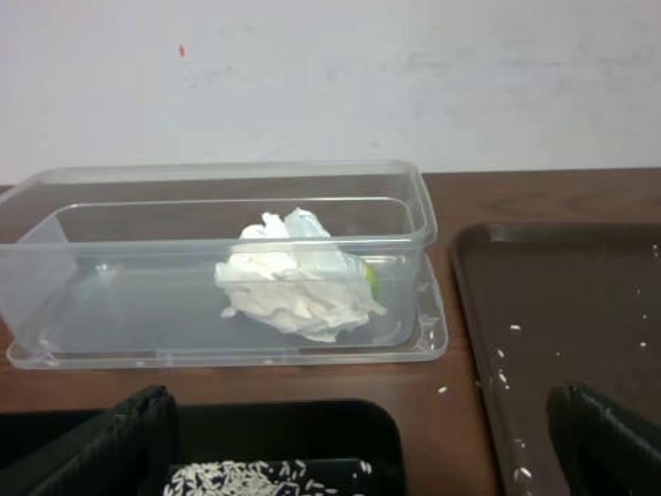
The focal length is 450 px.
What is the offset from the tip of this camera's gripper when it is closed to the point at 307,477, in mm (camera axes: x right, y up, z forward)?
(-18, -94, 154)

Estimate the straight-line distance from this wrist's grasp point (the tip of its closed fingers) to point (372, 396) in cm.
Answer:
21.1

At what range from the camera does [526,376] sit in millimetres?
298

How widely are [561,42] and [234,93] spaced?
1.315ft

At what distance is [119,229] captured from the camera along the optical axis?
1.369ft

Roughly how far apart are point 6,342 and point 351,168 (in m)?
0.310

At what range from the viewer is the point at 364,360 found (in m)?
0.320

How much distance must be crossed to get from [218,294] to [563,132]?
1.634 feet

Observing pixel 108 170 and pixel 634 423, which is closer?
pixel 634 423

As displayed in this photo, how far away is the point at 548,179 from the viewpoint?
57.0 centimetres

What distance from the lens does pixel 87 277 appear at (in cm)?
29.3

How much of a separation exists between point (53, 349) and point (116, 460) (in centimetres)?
31.5

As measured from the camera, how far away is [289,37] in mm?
529

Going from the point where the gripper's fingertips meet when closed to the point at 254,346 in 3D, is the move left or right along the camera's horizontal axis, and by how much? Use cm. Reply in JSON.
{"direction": "left", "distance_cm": 6.1}

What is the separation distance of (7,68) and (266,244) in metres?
0.511

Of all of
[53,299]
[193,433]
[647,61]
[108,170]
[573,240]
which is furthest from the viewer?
[647,61]

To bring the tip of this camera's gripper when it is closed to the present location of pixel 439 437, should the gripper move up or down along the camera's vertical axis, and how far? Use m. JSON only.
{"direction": "down", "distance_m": 0.081}

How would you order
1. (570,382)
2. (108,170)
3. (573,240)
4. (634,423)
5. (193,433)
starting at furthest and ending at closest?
1. (573,240)
2. (108,170)
3. (570,382)
4. (193,433)
5. (634,423)

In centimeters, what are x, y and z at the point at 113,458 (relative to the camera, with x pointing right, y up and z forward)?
(-3.7, -3.6, 7.9)

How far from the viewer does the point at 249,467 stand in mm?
257

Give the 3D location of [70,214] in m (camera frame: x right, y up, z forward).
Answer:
(-0.226, 0.029, 0.403)

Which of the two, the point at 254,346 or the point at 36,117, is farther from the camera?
the point at 36,117

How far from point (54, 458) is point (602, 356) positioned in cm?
34.0

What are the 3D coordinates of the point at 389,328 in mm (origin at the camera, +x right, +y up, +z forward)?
(44, -59, 328)

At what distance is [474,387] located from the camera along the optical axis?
0.968 ft

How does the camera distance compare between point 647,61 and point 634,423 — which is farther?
point 647,61

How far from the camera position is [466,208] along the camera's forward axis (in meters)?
0.513
